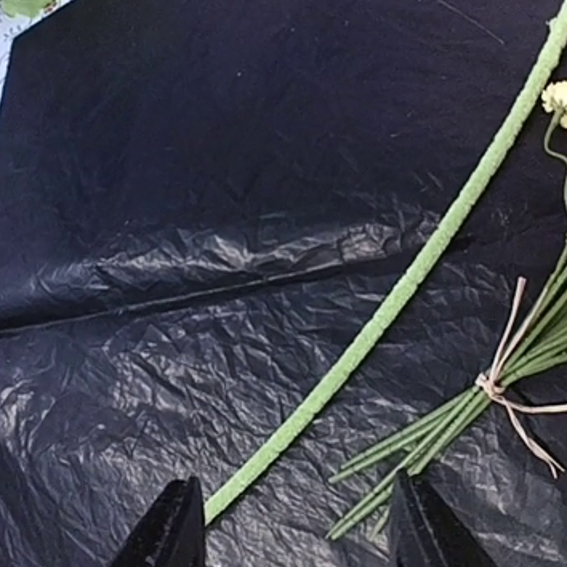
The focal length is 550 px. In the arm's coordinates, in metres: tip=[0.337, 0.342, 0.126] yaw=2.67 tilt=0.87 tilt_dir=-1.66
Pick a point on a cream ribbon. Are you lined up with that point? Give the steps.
Cream ribbon: at (489, 378)
Going straight down, the gripper lands at: (415, 455)
Error right in the image ≈ 0.030 m
Error up in the image ≈ 0.025 m
Image right, in the arm's axes = (cos(yaw), sin(yaw)) = (cos(2.67), sin(2.67)) = (-0.891, 0.454)
Image up, in the arm's axes = (-sin(yaw), cos(yaw)) = (-0.454, -0.891)
Move = error right * image right + error up * image up = 0.030 * (-0.891, 0.454) + 0.025 * (-0.454, -0.891) = (-0.038, -0.009) m
Target = tip + move = (0.337, 0.342) + (-0.038, -0.009) = (0.299, 0.333) m
Distance to move = sqrt((-0.038)^2 + (-0.009)^2) = 0.039 m
Lined up (within 0.02 m)? 0.039 >= 0.02, so no
